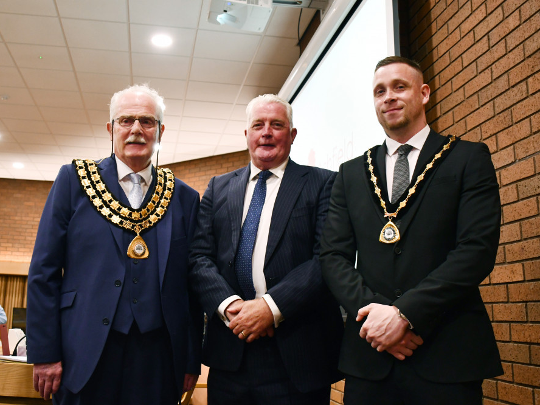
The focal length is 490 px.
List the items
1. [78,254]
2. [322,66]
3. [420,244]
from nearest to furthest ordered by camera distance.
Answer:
[420,244]
[78,254]
[322,66]

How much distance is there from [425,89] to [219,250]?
976mm

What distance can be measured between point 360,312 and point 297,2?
11.4ft

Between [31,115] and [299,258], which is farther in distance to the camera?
[31,115]

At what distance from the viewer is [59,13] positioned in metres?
4.61

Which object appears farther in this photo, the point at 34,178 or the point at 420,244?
the point at 34,178

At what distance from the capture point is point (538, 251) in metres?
1.92

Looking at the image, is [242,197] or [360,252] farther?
[242,197]

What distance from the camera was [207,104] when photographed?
260 inches

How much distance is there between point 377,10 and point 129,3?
2506 millimetres

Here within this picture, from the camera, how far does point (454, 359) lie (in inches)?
51.4

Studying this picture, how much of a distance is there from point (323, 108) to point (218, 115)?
3.28 m

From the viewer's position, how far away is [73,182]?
1.95m

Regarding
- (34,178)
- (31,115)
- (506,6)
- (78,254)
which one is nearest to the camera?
(78,254)

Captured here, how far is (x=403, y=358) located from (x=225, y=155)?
298 inches

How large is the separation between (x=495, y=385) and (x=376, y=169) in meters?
1.19

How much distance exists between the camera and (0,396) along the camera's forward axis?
2089mm

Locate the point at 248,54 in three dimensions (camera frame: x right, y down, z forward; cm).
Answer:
(-23, -159, 531)

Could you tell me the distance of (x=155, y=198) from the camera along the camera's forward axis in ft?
6.75

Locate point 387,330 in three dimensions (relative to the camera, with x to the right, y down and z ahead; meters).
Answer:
(0.32, 0.35, 1.35)

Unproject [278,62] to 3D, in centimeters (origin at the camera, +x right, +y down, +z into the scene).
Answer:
(10, -156, 552)

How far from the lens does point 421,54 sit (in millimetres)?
2971

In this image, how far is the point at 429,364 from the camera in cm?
133
